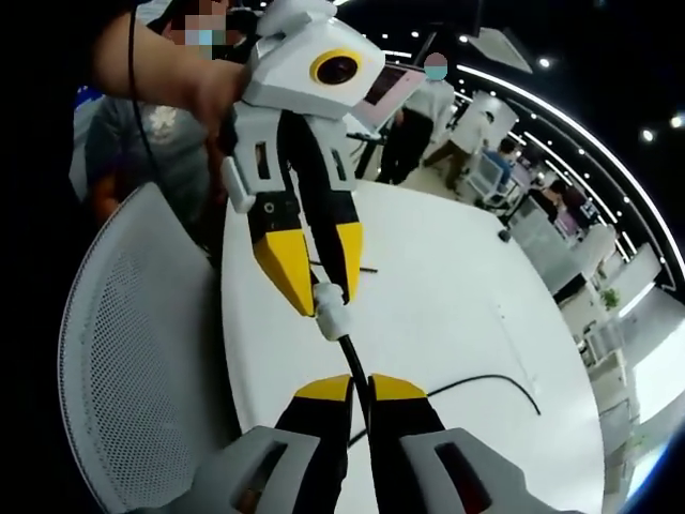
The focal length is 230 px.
### Where in the image can you see the gland?
(329, 311)

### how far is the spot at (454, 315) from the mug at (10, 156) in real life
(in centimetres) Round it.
I don't see the mug anywhere in the frame.

